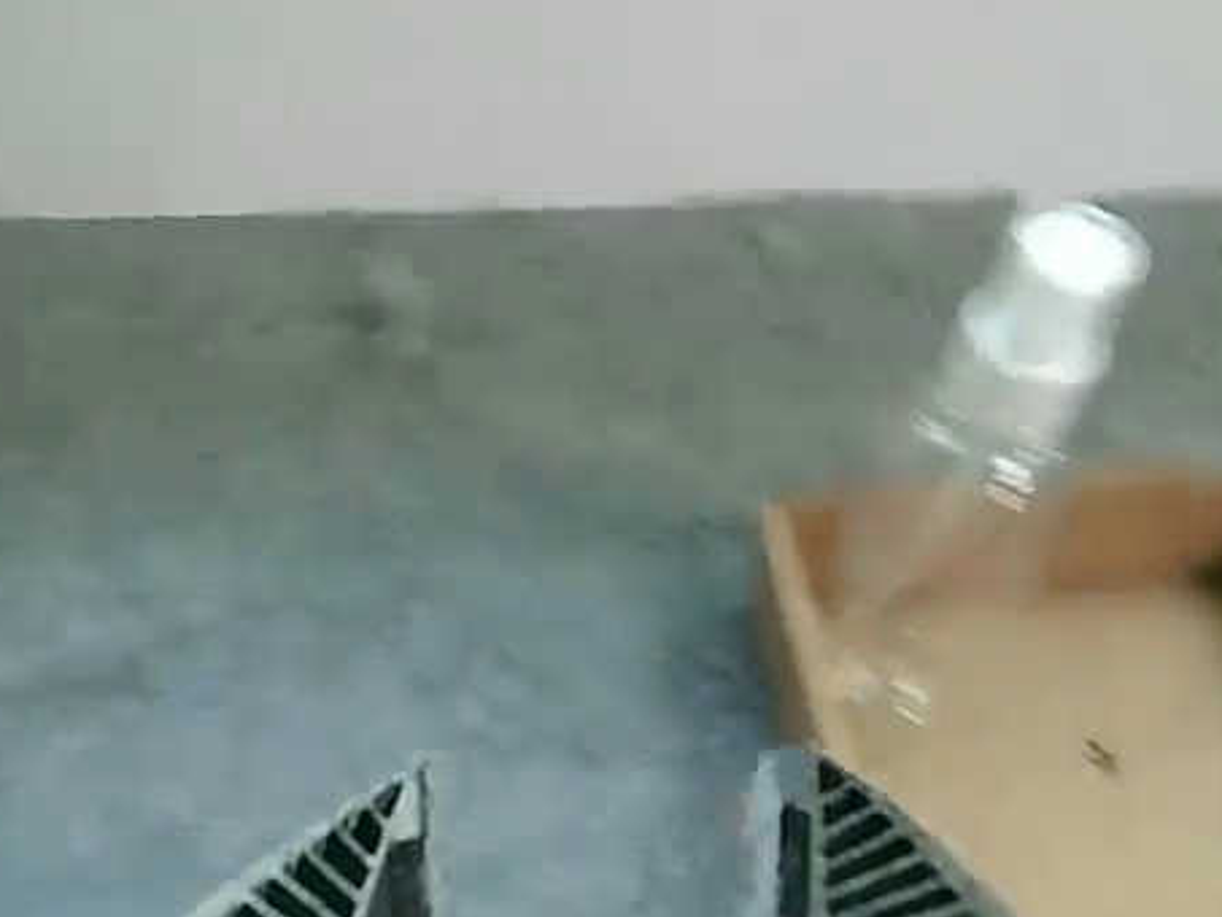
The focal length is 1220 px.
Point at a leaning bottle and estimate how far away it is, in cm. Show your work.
Location: (999, 378)
Edges: (899, 415), (1050, 493)
Size in the image = sqrt((1050 - 899)^2 + (493 - 415)^2) = 170 px
True size ≈ 3.4 cm
Depth = focal length * true size / size in the image = 1220 * 3.4 / 170 = 24.4 cm
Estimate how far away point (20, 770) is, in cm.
30.9
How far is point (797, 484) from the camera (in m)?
0.366
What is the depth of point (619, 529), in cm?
35.5
